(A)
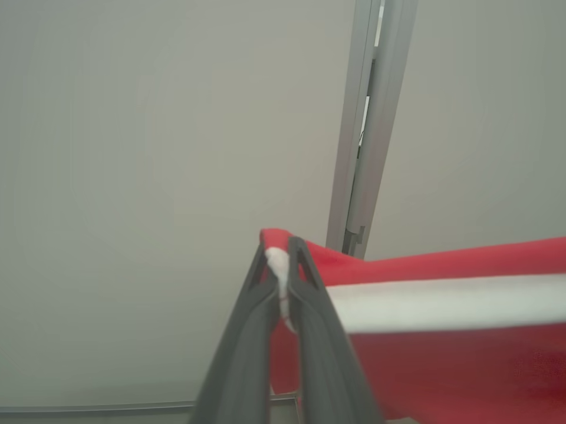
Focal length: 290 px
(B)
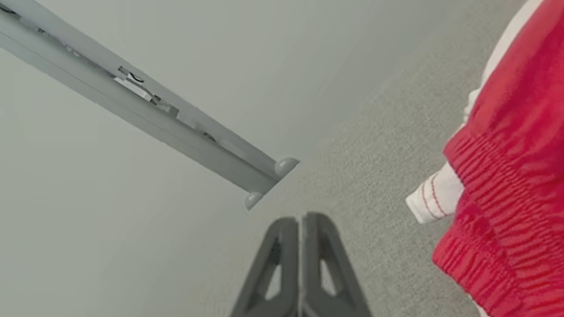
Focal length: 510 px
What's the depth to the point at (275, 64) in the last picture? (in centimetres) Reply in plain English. The distance from the camera to the point at (275, 64) in the last picture is 69.2 cm.
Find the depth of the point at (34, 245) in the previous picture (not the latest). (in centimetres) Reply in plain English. Seen from the camera, the point at (34, 245) in the previous picture (not the latest) lies at a depth of 41.4 cm.
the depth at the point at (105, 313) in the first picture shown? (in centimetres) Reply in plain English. The depth of the point at (105, 313) in the first picture shown is 48.0 cm.
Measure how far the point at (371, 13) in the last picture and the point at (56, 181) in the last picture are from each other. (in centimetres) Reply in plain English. Taking depth into account, the point at (371, 13) in the last picture and the point at (56, 181) in the last picture are 52.0 cm apart.
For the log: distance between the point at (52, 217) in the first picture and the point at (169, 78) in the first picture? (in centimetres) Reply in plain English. The distance from the point at (52, 217) in the first picture to the point at (169, 78) in the first picture is 25.7 cm.
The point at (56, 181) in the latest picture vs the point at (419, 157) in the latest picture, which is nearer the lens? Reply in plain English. Between the point at (419, 157) in the latest picture and the point at (56, 181) in the latest picture, the nearer to the camera turns out to be the point at (419, 157) in the latest picture.
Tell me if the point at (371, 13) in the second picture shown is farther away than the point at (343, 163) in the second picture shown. Yes
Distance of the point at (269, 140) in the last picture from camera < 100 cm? Yes
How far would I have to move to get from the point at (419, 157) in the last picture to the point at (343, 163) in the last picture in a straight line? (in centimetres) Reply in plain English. The point at (343, 163) in the last picture lies at a distance from the point at (419, 157) in the last picture of about 8.4 cm.
